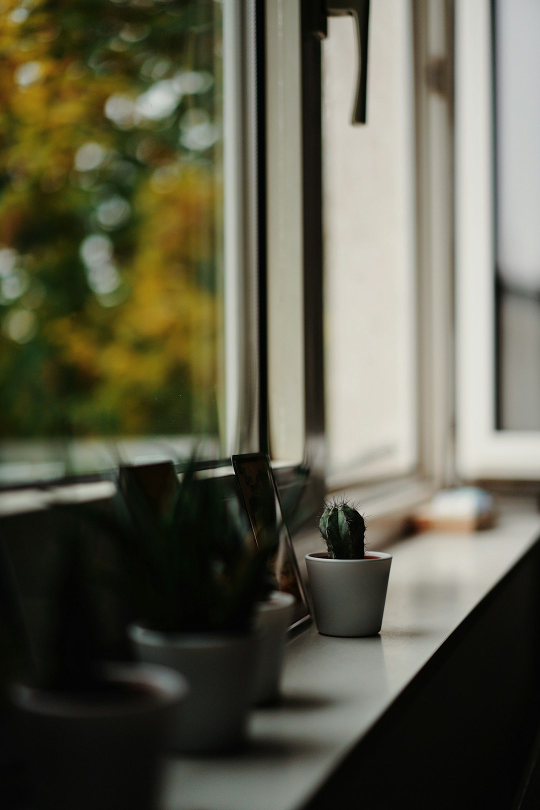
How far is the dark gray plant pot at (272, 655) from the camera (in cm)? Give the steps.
Edge pixels: (277, 591), (257, 705)
Physical span ~ 9.6 cm
Apparent span = sqrt((277 - 257)**2 + (705 - 591)**2) = 116 px
Focal length ~ 850 px
Distance = focal length * physical span / apparent span = 850 * 9.6 / 116 = 70.3 cm
